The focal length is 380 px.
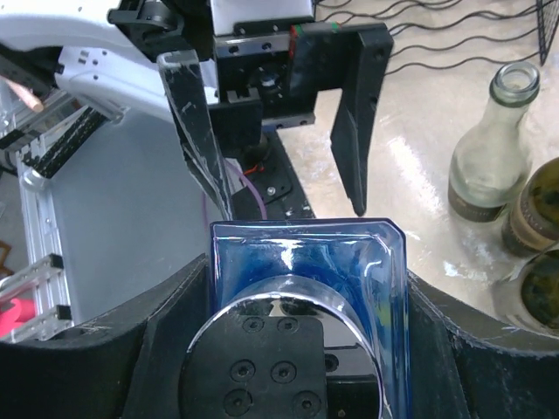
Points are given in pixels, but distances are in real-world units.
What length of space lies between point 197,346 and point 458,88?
601mm

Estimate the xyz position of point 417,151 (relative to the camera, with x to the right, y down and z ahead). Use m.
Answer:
(0.212, -0.089, 0.570)

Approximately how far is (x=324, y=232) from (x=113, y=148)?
78.3cm

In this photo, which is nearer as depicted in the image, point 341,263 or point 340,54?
point 341,263

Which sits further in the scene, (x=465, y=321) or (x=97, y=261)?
(x=97, y=261)

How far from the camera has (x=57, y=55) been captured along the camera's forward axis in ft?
1.53

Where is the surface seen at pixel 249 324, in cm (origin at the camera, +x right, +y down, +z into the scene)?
(-0.8, 3.0, 9.9)

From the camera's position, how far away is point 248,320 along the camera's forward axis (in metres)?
0.10

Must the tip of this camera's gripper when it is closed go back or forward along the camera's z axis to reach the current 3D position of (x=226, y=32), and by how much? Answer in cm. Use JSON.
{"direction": "forward", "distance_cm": 7.6}

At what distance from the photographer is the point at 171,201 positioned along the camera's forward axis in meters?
0.72

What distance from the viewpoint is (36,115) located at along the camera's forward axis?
1.03m

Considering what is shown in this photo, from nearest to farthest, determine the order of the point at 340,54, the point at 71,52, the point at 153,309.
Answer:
the point at 153,309 < the point at 340,54 < the point at 71,52

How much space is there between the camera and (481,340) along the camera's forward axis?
0.08m

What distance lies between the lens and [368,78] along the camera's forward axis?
0.24 m

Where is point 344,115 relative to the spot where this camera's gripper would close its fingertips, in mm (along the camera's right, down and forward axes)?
(39, -94, 119)

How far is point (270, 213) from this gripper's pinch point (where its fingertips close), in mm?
487

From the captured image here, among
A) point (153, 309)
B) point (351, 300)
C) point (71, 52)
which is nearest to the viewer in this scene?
point (153, 309)

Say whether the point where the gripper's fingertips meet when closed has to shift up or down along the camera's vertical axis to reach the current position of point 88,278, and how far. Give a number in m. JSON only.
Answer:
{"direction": "down", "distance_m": 0.104}

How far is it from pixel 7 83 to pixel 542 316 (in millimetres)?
1349

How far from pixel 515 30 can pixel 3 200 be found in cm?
251.6

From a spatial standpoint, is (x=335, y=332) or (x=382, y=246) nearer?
(x=335, y=332)

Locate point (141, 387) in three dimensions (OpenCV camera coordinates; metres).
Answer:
(-0.032, 0.041, 0.088)

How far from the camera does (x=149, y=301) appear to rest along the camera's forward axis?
4.15 inches

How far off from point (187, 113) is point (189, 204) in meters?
0.49

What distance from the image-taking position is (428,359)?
0.350 ft

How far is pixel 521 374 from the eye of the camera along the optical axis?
62mm

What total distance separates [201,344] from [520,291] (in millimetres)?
323
